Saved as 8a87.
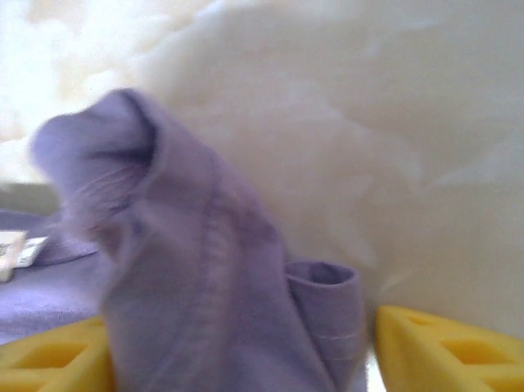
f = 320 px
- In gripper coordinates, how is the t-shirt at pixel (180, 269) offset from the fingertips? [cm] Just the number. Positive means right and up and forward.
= [-1.9, 2.7, -1.1]
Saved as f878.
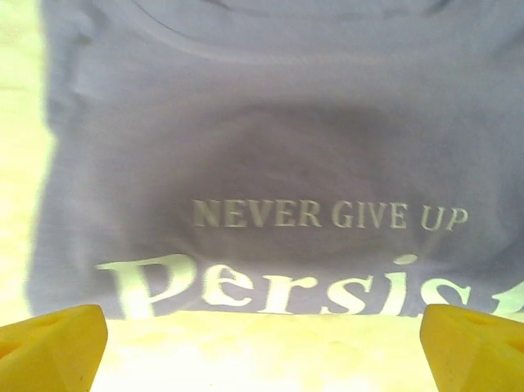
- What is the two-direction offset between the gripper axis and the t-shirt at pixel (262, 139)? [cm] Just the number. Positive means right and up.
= [0.0, 2.5]
